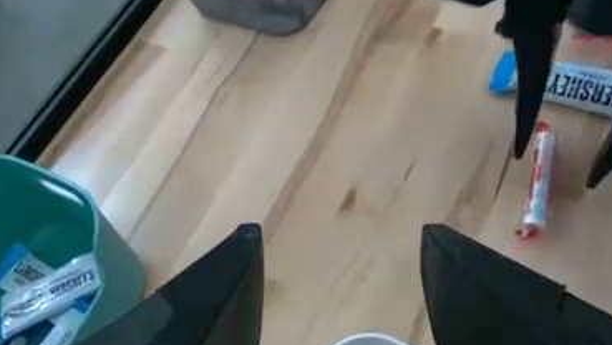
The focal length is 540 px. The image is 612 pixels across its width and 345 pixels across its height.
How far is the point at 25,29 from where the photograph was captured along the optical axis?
2.181 metres

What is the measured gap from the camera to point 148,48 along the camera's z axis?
490 mm

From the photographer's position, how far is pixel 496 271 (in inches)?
3.29

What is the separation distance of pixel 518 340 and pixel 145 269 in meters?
0.329

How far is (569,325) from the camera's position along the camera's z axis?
66 millimetres

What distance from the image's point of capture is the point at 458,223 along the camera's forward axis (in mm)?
320

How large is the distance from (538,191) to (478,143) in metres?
0.053

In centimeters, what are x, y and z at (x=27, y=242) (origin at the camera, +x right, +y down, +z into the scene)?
(-20.0, 5.0, 38.2)

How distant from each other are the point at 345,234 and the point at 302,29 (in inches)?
7.56

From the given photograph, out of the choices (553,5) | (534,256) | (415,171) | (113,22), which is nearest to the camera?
(553,5)

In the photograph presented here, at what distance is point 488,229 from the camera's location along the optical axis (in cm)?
31.2

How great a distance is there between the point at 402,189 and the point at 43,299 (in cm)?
22.2

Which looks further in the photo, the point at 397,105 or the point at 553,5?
the point at 397,105

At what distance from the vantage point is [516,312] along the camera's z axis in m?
0.070

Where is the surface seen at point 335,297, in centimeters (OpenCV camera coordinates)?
(1.7, 7.3, 31.8)

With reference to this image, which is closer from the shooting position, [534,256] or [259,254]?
[259,254]

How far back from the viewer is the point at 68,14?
2146mm

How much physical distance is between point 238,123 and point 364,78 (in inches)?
3.98

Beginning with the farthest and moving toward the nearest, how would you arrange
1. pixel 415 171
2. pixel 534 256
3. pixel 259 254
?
pixel 415 171 → pixel 534 256 → pixel 259 254

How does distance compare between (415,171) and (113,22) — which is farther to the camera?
(113,22)

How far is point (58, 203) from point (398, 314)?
23.5cm

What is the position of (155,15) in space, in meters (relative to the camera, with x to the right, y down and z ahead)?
(-0.147, -0.152, 0.513)

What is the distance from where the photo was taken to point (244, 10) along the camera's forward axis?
1.437 feet
